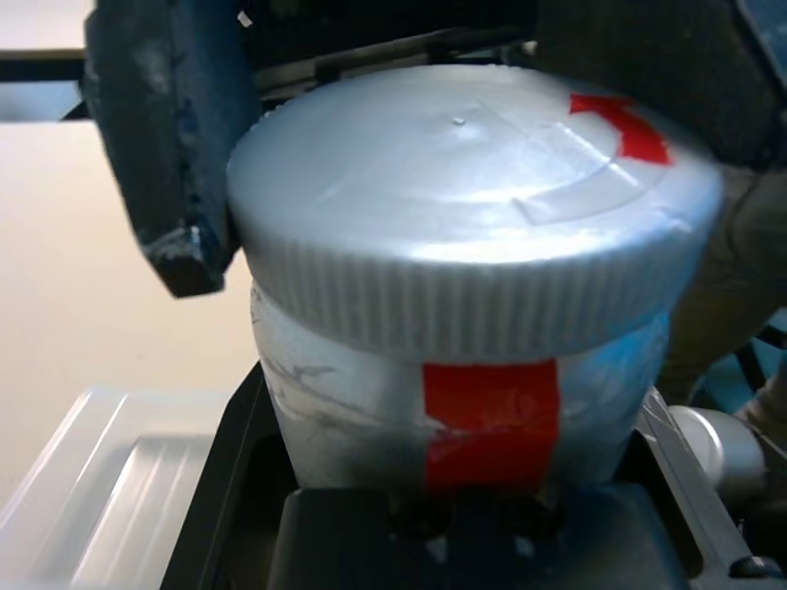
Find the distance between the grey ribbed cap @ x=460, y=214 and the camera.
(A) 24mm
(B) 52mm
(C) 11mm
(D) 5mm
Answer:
B
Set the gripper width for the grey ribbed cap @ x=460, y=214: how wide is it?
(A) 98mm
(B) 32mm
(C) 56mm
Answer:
C
